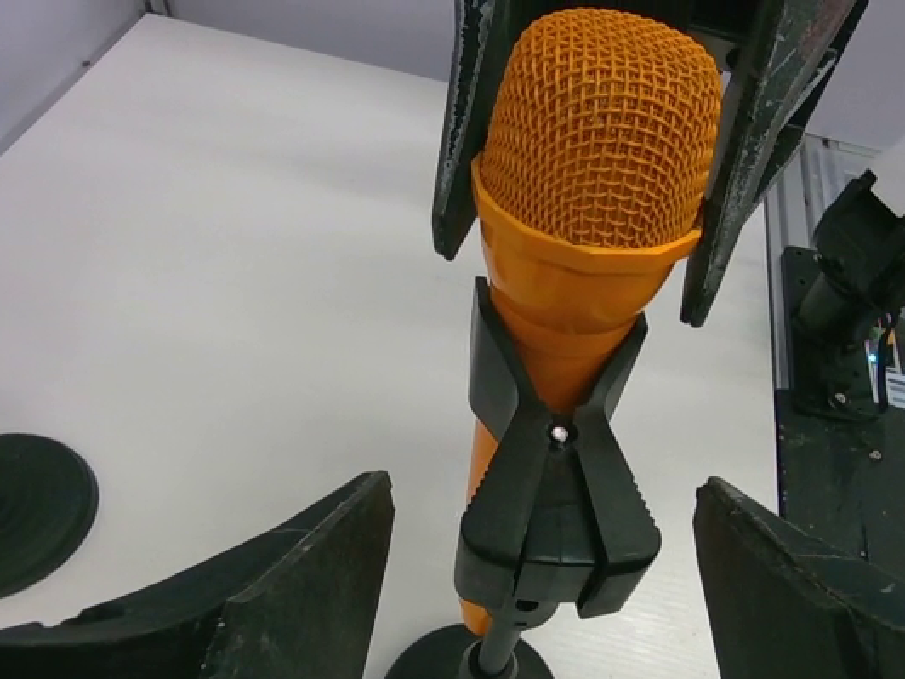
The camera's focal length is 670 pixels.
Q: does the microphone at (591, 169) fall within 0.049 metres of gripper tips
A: nope
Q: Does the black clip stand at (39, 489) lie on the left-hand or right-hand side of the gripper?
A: left
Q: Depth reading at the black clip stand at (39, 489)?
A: 0.412 metres
